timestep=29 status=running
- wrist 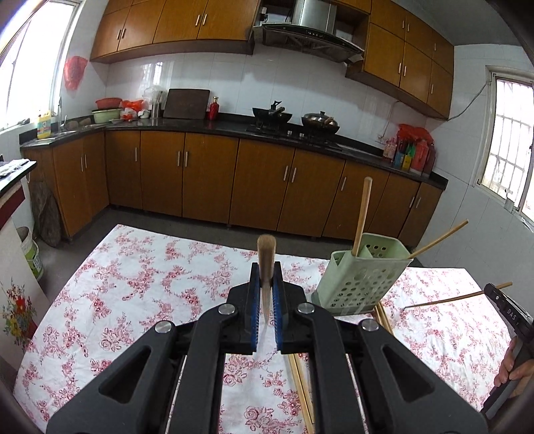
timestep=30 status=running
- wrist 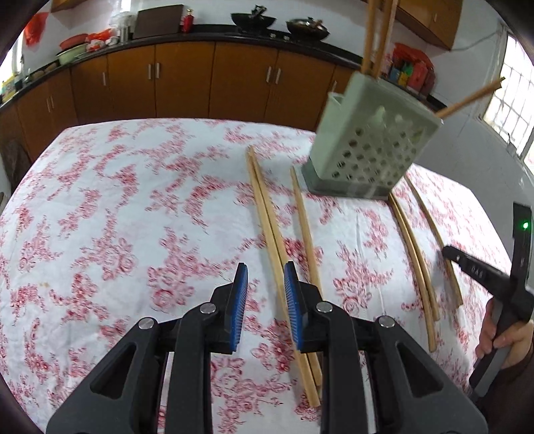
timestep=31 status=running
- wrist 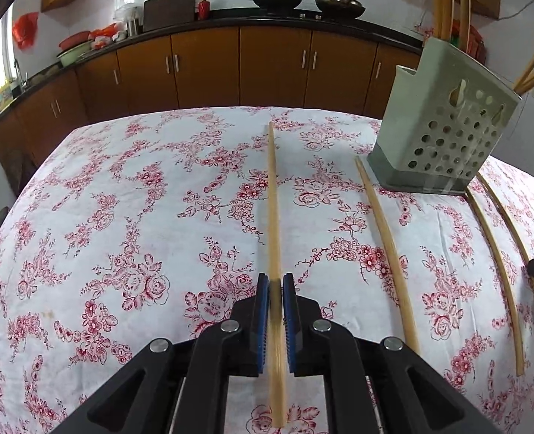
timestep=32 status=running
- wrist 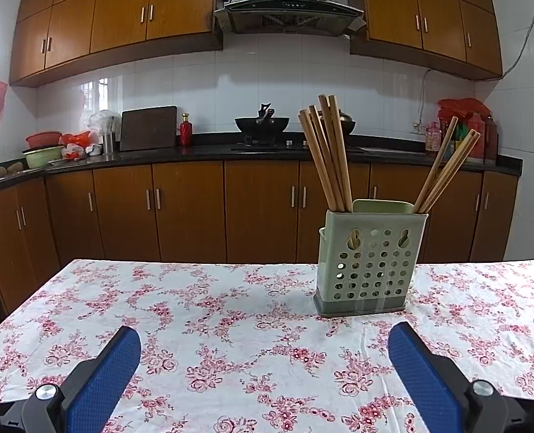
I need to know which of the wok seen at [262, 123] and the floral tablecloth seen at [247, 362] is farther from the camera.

The wok.

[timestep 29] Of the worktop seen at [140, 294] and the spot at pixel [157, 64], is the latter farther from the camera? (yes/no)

yes

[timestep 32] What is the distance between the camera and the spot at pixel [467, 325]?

Its depth is about 0.31 m.

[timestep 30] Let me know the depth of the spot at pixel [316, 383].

It's 0.10 m away.

